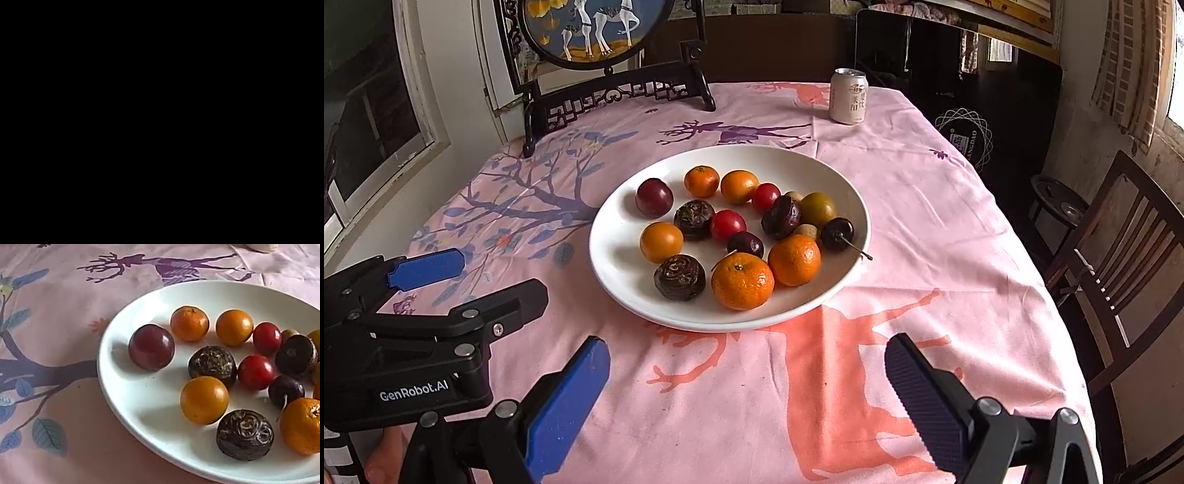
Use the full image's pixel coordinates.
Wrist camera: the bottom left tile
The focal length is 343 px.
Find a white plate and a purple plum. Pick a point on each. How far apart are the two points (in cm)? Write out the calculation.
White plate: pixel (140, 403), depth ~ 27.4 cm
Purple plum: pixel (151, 347), depth ~ 28.7 cm
Difference across the image ~ 4.7 cm
Depth difference = 28.7 - 27.4 = 1.3 cm
Distance = sqrt(difference across the image**2 + depth difference**2) = sqrt(4.7**2 + 1.3**2) = 4.9 cm
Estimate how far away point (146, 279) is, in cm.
42.6
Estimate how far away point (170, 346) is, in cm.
29.3
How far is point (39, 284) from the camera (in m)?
0.41
